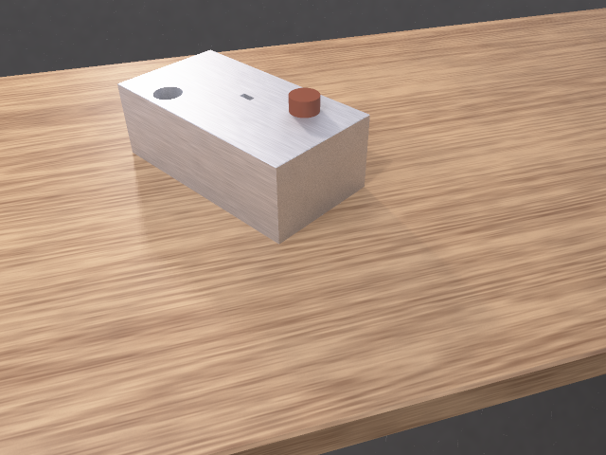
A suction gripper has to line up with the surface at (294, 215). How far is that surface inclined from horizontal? About 90°.
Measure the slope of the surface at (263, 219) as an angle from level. About 90°.
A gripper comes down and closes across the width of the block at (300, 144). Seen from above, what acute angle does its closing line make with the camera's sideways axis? About 47°.
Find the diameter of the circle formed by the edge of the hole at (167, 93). About 1 inch.
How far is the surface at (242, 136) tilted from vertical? About 90°.
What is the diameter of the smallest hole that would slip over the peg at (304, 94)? About 1 inch.
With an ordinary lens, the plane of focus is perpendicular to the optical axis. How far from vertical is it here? About 39°.
